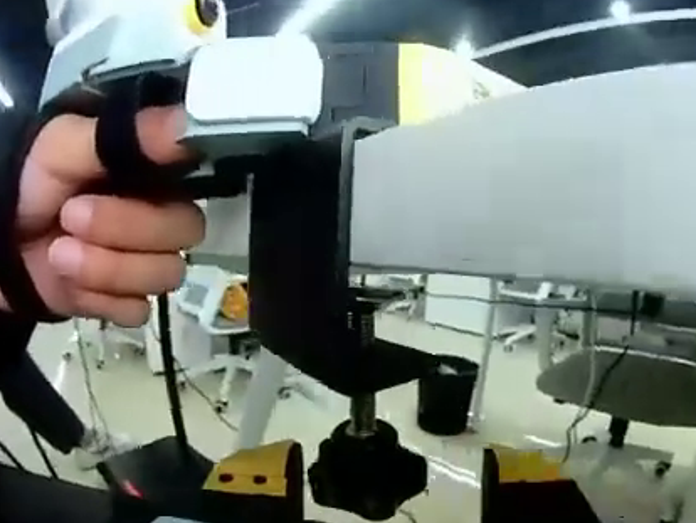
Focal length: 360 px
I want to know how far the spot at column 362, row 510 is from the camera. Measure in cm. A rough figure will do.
about 9cm
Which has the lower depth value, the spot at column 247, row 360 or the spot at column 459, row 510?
the spot at column 459, row 510
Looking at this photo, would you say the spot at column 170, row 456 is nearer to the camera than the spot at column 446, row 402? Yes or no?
yes
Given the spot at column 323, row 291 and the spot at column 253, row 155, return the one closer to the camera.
the spot at column 323, row 291
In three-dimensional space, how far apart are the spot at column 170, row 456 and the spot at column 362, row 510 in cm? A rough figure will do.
about 118cm
